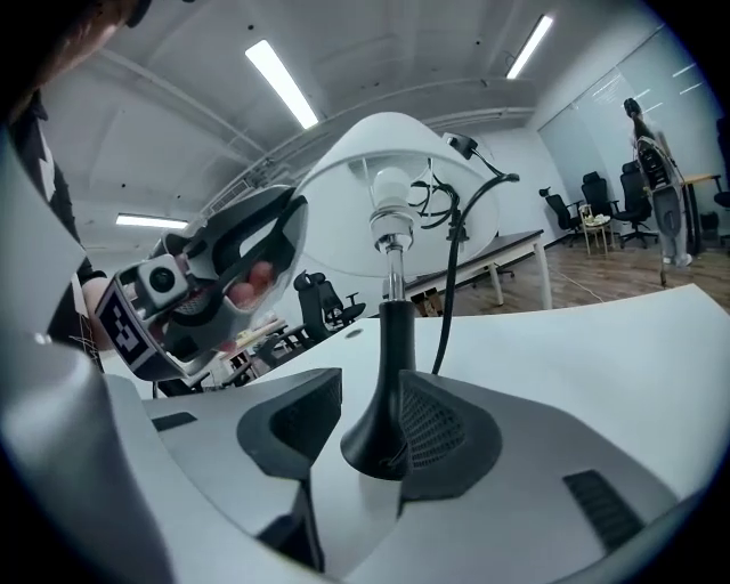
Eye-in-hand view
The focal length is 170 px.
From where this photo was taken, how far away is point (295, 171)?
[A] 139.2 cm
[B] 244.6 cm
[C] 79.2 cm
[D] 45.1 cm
B

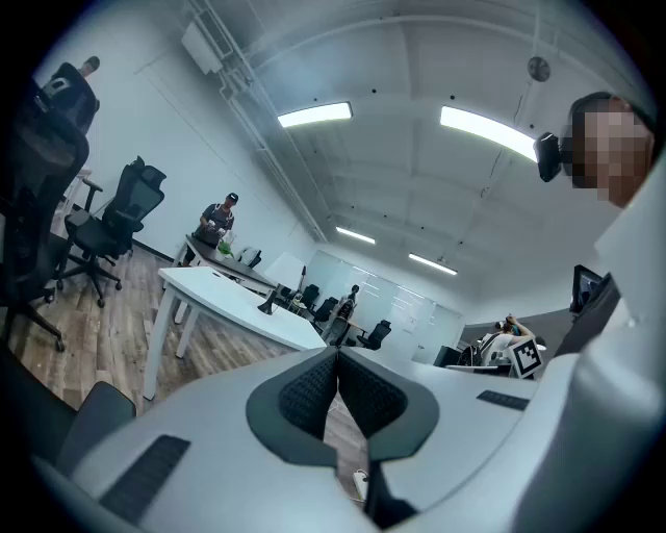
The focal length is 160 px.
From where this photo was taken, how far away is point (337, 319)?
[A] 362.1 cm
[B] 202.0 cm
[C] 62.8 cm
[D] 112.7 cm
A

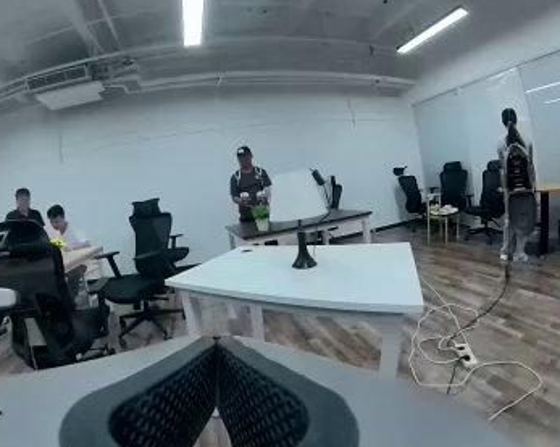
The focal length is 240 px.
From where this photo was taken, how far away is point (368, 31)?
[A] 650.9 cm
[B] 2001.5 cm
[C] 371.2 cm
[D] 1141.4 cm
C

